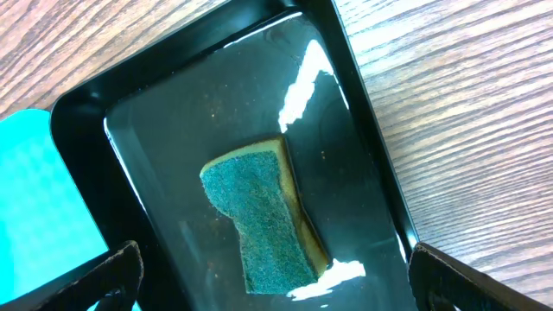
**Question:** Compute the depth of point column 538, row 245 in camera coordinates. Use cm.
**Answer:** 17.1 centimeters.

**Question:** camera to point column 54, row 188 distance pls
Use cm.
**Answer:** Looks like 23.7 centimeters.

**Question:** Answer this for the image: point column 422, row 297 closer to the camera than point column 299, row 16? (Y/N)
**Answer:** Y

